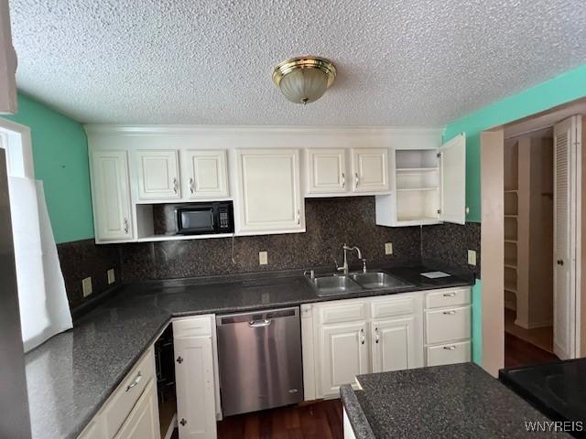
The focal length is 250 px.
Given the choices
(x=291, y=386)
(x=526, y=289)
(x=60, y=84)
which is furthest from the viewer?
(x=526, y=289)

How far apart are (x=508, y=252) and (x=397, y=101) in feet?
10.0

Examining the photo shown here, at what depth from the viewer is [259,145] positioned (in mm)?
2146

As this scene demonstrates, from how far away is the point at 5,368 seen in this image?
0.50 meters

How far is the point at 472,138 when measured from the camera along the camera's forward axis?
205 centimetres

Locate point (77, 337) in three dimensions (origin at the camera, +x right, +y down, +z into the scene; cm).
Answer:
(-124, 68, 143)

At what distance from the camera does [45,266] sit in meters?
1.40

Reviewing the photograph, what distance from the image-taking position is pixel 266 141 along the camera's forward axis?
2.15m

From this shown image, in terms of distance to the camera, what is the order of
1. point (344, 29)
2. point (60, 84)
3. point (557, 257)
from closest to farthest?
point (344, 29) → point (60, 84) → point (557, 257)

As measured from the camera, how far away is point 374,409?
0.79 meters

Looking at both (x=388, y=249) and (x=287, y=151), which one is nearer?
(x=287, y=151)

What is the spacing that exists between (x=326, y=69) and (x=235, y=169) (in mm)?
1126

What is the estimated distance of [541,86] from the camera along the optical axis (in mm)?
1511

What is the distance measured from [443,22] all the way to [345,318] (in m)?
1.85

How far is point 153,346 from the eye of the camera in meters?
1.50

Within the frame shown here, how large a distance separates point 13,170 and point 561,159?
13.5 feet

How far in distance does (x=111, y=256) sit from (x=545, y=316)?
4.76m

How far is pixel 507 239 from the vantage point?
3.39 metres

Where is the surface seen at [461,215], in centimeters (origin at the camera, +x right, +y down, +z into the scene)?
(130, -3, 192)

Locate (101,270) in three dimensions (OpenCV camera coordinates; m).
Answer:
(-1.53, 0.40, 1.99)

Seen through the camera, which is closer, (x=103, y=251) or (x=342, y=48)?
(x=342, y=48)

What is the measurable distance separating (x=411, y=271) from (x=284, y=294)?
4.44 feet

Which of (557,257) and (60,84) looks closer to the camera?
(60,84)
